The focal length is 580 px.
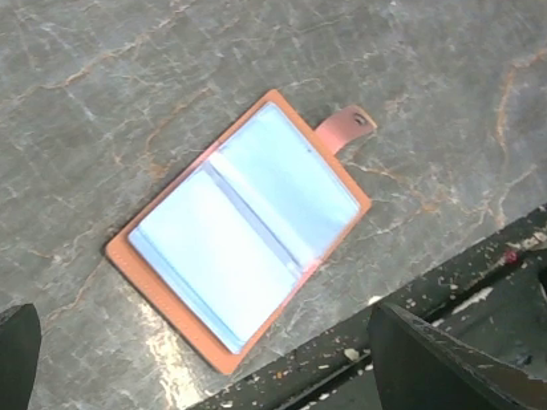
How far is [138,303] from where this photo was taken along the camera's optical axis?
0.32 m

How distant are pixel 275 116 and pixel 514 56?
252mm

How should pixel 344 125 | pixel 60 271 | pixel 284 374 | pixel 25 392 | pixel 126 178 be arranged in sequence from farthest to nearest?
pixel 344 125 > pixel 284 374 > pixel 126 178 > pixel 60 271 > pixel 25 392

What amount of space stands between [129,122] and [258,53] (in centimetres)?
10.4

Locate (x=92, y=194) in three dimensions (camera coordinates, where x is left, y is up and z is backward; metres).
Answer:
(0.102, 0.006, -0.317)

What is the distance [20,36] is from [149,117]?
8.4cm

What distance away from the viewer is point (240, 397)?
0.34 m

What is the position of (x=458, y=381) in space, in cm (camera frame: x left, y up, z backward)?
(-3.1, -3.0, -9.9)

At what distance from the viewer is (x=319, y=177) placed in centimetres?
38.0

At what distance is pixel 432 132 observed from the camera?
0.45 meters

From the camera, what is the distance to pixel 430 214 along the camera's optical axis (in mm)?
436

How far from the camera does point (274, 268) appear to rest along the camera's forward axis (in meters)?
0.35

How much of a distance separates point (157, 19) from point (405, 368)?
29.4 cm

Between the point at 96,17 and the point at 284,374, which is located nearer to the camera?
the point at 96,17

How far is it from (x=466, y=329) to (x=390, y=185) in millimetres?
121

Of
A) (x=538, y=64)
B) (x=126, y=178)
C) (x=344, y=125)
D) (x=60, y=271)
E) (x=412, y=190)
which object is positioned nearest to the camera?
(x=60, y=271)

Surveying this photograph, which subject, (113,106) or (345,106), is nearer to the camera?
(113,106)

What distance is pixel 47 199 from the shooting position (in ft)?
1.00

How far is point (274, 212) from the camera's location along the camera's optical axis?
14.15 inches

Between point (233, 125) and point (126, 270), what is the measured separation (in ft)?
0.38

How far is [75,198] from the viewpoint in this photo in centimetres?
31.1

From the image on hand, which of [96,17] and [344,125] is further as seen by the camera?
[344,125]

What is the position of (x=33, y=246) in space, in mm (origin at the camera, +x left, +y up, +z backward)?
(129, -22, -296)
